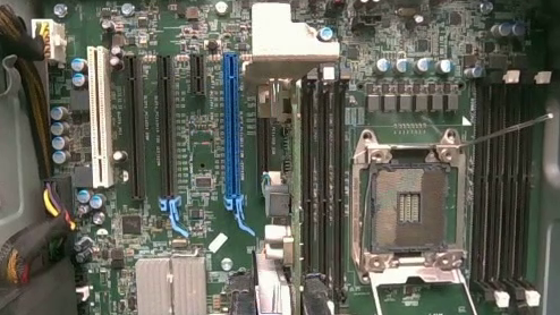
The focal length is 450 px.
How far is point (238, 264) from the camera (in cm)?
29.5
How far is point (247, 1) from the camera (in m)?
0.280
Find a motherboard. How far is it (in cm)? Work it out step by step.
Location: (340, 171)
Edges: (56, 171), (538, 160)
Span in the image = sqrt((538 - 56)^2 + (171 - 160)^2) = 482 px
Physical span: about 31.7 cm
Depth = focal length * physical span / span in the image = 450 * 31.7 / 482 = 29.6 cm
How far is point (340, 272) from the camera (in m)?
0.294
